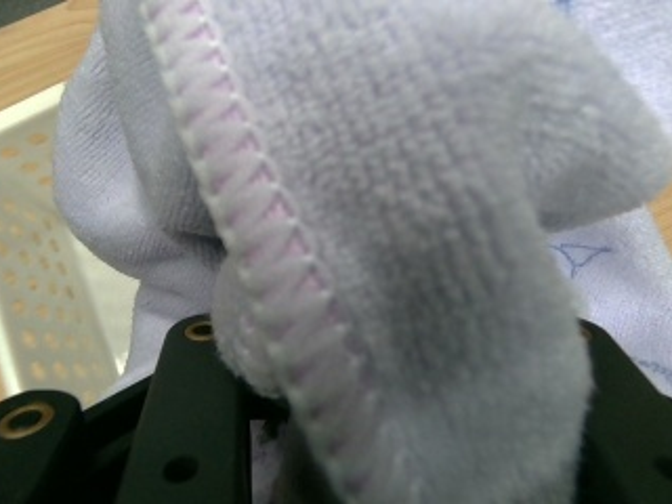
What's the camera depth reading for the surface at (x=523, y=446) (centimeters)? It's roughly 6.2 centimetres from the lens.
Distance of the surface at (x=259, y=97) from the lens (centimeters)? 6.2 centimetres from the camera.
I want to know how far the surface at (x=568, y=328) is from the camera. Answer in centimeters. 6.4 centimetres or so.
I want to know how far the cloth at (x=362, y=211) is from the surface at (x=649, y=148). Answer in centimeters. Straight line: 4.7 centimetres.
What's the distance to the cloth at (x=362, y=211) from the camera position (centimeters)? Depth: 5.9 centimetres.
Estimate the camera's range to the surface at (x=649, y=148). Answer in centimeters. 7.1 centimetres from the camera.
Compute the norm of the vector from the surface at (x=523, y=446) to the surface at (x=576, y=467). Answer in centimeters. I get 0.8 centimetres.
